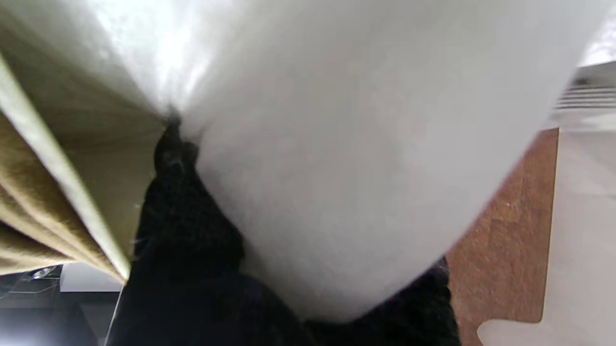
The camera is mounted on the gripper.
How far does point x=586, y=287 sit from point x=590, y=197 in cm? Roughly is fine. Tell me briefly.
My estimate is 10 cm.
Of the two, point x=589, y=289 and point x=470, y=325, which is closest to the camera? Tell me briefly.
Point x=589, y=289.
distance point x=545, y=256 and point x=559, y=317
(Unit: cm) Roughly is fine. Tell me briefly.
Somewhere around 6 cm.
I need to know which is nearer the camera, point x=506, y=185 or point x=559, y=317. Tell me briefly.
It looks like point x=559, y=317 is nearer.
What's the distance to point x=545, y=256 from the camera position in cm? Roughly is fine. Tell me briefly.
I'd estimate 29 cm.
